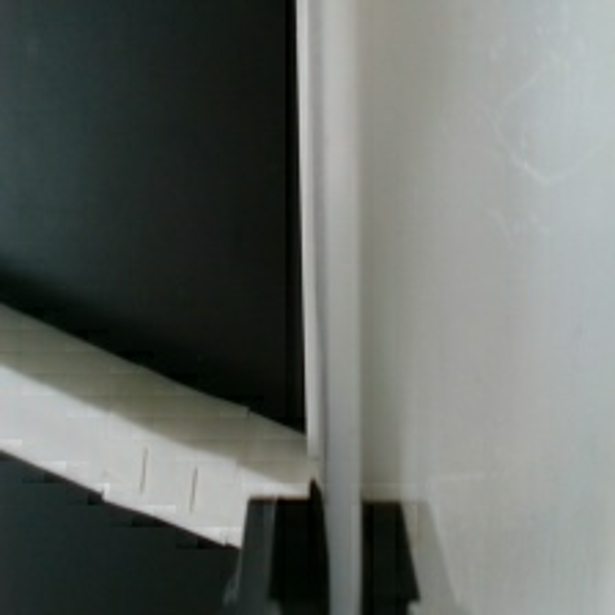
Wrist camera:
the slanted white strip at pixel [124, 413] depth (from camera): 17.8 centimetres
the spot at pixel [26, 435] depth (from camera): 17.7 centimetres
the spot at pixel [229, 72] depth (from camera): 17.8 centimetres
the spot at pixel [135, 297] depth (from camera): 19.4 centimetres
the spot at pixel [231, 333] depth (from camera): 19.5 centimetres
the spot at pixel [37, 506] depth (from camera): 21.0 centimetres
